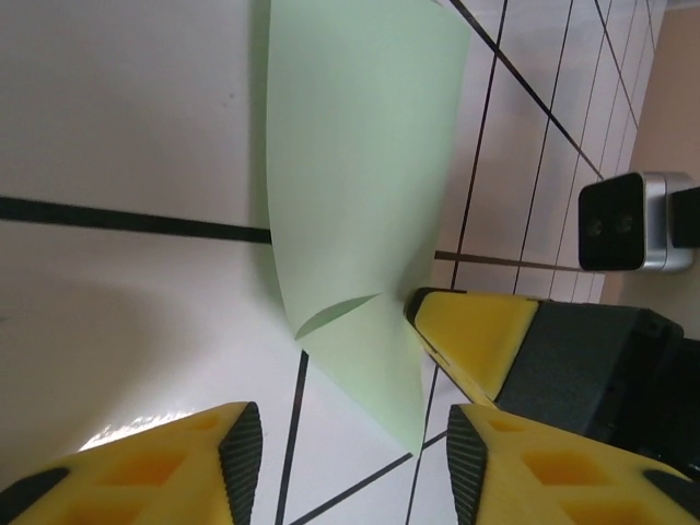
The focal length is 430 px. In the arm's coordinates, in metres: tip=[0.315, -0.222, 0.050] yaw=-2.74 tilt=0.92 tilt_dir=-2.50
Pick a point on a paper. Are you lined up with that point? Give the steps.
Paper: pixel (365, 71)
Spot straight below the gripper: (236, 366)
Offset right in the image ~ 0.055 m
Offset up in the image ~ 0.080 m
Image right, in the arm's axes = (cos(yaw), sin(yaw)) = (cos(-2.74), sin(-2.74)) = (-0.920, -0.391)
Image up, in the arm's axes = (-sin(yaw), cos(yaw)) = (0.391, -0.920)
Move = offset right * image right + offset up * image up = 0.055 * (-0.920, -0.391) + 0.080 * (0.391, -0.920) = (-0.019, -0.095) m
New position = tip + move = (0.315, -0.222) + (-0.019, -0.095) = (0.296, -0.317) m
Length of the move = sqrt((-0.019)**2 + (-0.095)**2) = 0.097 m
Lined up (within 0.02 m)? 0.097 >= 0.02, so no
